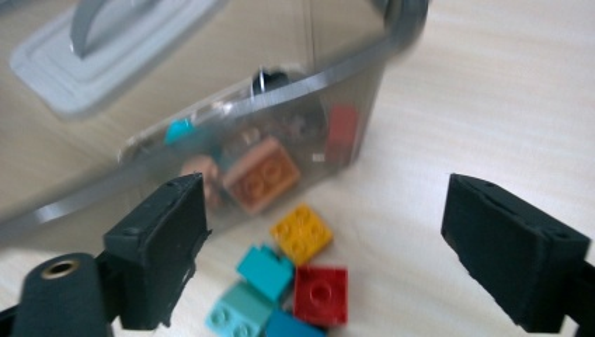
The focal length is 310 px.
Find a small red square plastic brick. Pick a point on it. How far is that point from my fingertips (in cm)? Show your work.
Where the fingertips would meet: pixel (321, 186), depth: about 11.2 cm
Small red square plastic brick: pixel (320, 281), depth: about 18.7 cm
Ahead = object depth - fingertip depth = 18.7 - 11.2 = 7.5 cm
Right of the fingertips: about 0.6 cm
Down from the fingertips: about 6.3 cm
Straight-line distance = sqrt(ahead^2 + right^2 + down^2) = sqrt(7.5^2 + 0.6^2 + 6.3^2) = 9.8 cm
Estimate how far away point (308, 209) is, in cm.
20.9
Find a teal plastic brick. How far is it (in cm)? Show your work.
Pixel: (265, 270)
Edges: (246, 256), (287, 285)
Size in pixels = sqrt((287 - 246)^2 + (285 - 256)^2) = 50 px
Actual size: about 3.1 cm
Distance = focal length * actual size / size in pixels = 310 * 3.1 / 50 = 19.2 cm
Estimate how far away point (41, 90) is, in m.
0.32
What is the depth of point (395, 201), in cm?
22.4
